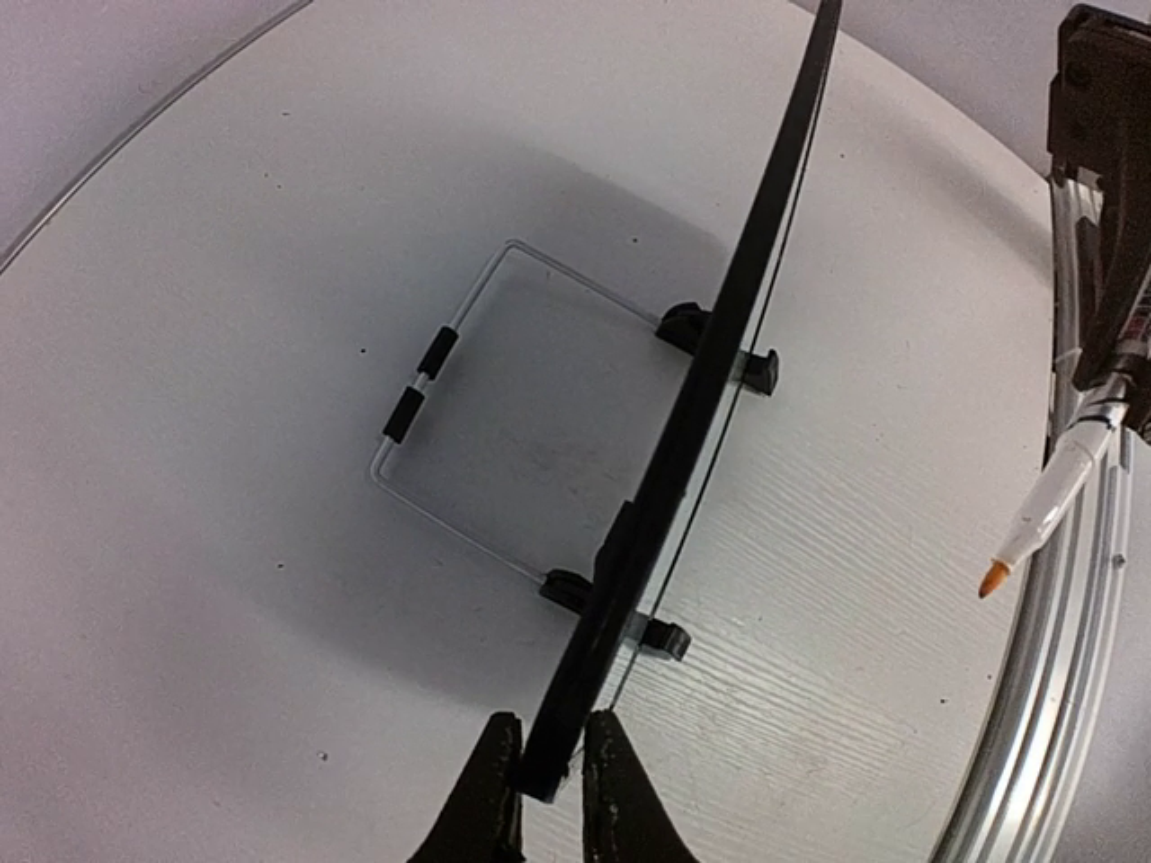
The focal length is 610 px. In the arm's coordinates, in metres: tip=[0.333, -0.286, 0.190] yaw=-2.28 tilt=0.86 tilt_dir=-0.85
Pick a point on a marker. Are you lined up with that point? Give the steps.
Marker: at (1029, 525)
Spot straight below the gripper: (562, 730)
Gap right in the image ≈ 0.081 m
Gap up in the image ≈ 0.027 m
Image right, in the arm's axes = (cos(yaw), sin(yaw)) = (cos(-2.28), sin(-2.28)) = (-0.651, -0.759)
Image up, in the arm's axes = (-sin(yaw), cos(yaw)) = (0.759, -0.651)
Move = gap right × image right + gap up × image up = 0.081 × (-0.651, -0.759) + 0.027 × (0.759, -0.651) = (-0.032, -0.079) m
Goal = tip + move = (0.333, -0.286) + (-0.032, -0.079) = (0.301, -0.365) m
Length of the move = √((-0.032)² + (-0.079)²) = 0.085 m
Lined up (within 0.02 m)? 0.085 ≥ 0.02, so no
